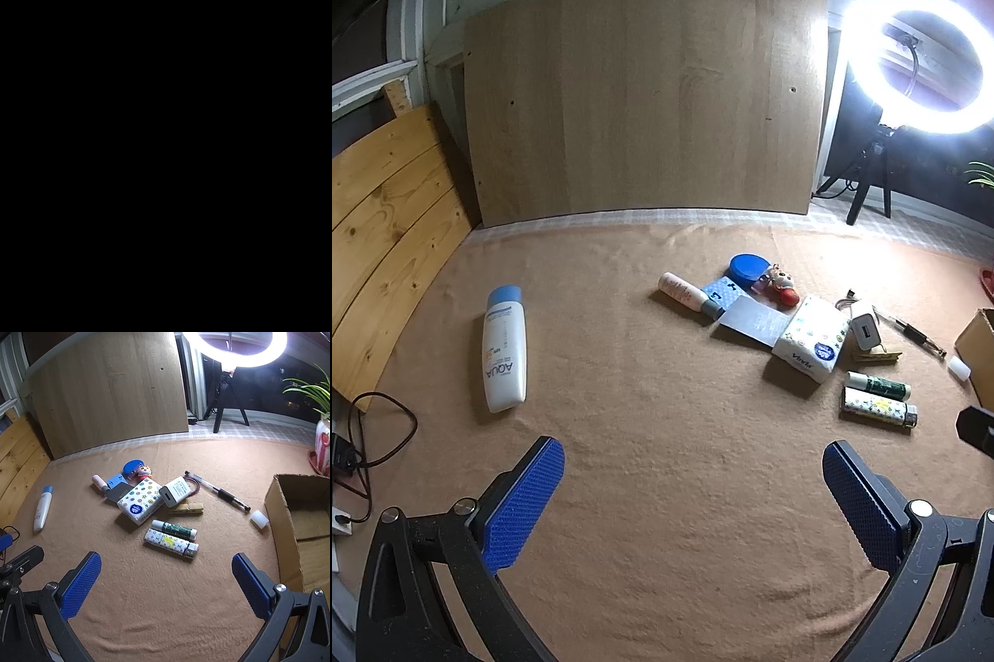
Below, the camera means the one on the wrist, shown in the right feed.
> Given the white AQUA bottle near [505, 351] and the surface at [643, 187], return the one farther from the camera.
the surface at [643, 187]
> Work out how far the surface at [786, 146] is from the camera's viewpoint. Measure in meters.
0.385 meters
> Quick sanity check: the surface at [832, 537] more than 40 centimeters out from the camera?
nope
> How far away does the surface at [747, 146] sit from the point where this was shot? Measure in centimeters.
39.3 centimeters
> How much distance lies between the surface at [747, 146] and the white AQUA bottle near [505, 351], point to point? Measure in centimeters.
41.3 centimeters
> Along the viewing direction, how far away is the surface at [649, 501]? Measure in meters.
0.197 meters
